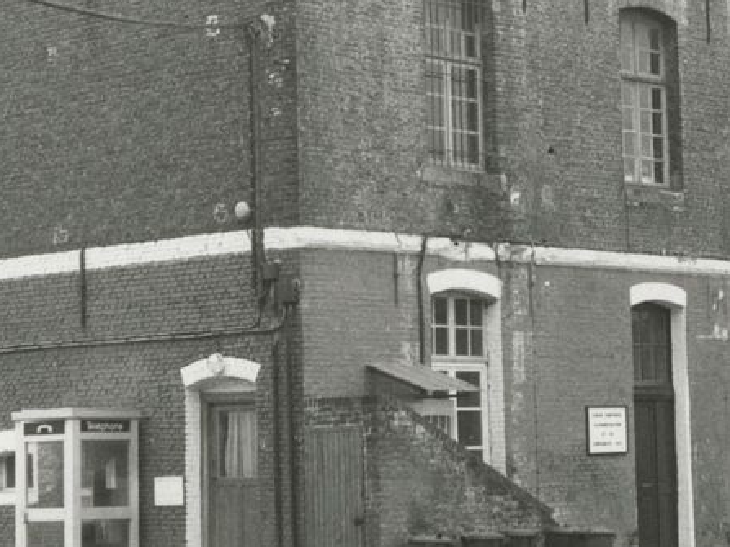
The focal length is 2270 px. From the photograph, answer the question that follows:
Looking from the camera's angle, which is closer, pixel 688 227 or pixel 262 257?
pixel 262 257

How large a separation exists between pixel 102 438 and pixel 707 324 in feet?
24.2

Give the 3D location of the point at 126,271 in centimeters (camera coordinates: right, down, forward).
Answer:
(-233, -2, 2245)

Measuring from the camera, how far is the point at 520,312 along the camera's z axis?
2321 centimetres

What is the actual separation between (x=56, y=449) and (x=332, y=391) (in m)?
2.86

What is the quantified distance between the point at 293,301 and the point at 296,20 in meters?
2.62

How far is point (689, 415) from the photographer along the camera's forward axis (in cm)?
2516

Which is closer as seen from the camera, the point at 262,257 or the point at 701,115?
the point at 262,257

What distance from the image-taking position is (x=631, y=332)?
80.6ft

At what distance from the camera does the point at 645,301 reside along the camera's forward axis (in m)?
24.8

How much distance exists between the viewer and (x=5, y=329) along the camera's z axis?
23577 millimetres

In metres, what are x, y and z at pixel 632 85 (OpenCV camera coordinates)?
(2.99, -2.10, 25.27)

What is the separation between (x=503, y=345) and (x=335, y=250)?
8.24 ft

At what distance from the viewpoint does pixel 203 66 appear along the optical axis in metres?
21.9

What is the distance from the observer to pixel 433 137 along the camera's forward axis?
75.2 feet

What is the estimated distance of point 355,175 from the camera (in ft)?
71.0

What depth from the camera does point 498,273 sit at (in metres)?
23.0

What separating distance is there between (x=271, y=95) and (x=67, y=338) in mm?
3546

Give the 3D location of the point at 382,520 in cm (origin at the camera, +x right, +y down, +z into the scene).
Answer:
(16, 217, 2018)

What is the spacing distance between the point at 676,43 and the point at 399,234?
5.20 metres

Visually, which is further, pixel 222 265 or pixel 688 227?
pixel 688 227
